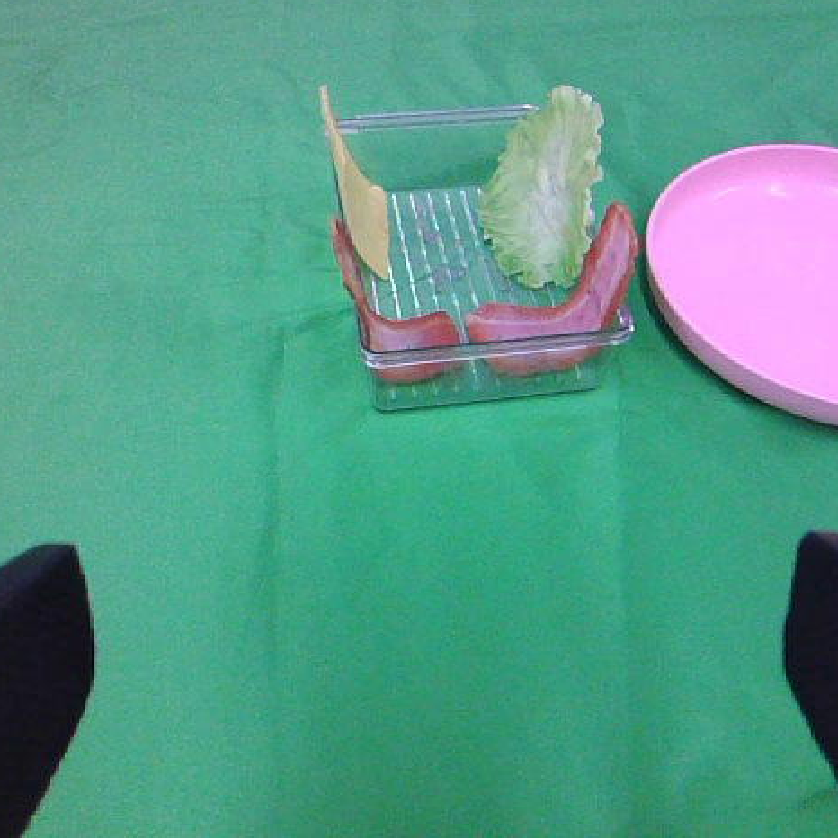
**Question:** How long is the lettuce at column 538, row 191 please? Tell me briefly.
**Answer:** Lengthwise, the lettuce at column 538, row 191 comes in at around 109 millimeters.

